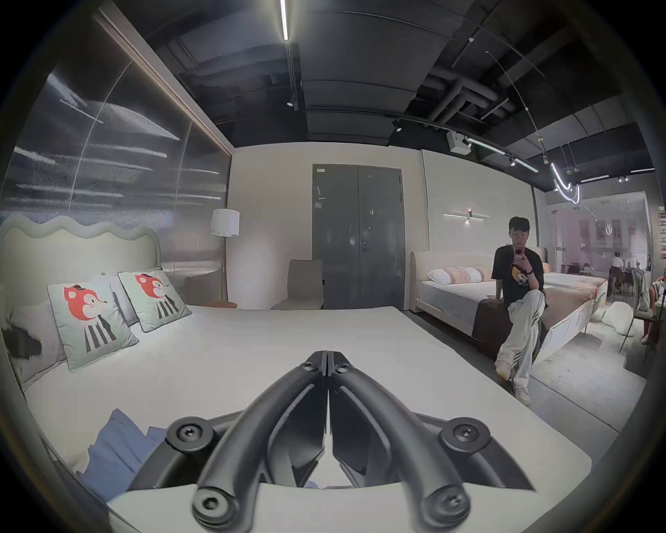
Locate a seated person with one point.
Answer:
(519, 304)

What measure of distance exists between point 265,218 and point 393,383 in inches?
110.34

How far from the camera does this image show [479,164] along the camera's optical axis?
292.3 cm

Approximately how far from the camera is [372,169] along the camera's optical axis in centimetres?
284.8

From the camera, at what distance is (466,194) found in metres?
2.94

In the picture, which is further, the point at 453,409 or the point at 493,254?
the point at 493,254

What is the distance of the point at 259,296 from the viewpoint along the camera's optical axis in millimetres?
2834

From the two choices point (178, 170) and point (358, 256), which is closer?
point (178, 170)

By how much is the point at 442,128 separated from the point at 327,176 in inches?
75.66

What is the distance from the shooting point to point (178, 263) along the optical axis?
1.66 meters

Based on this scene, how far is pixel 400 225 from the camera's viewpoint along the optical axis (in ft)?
9.61

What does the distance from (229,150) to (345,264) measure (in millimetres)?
2664

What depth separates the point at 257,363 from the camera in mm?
616

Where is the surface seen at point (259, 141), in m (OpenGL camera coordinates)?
(-1.235, 2.113, -2.720)

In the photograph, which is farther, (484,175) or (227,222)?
(484,175)

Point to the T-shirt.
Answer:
(111, 454)

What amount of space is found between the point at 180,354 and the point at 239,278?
2.38 m

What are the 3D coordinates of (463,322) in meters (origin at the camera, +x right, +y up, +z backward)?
(1.296, -0.547, -1.630)

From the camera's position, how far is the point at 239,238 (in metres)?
2.78
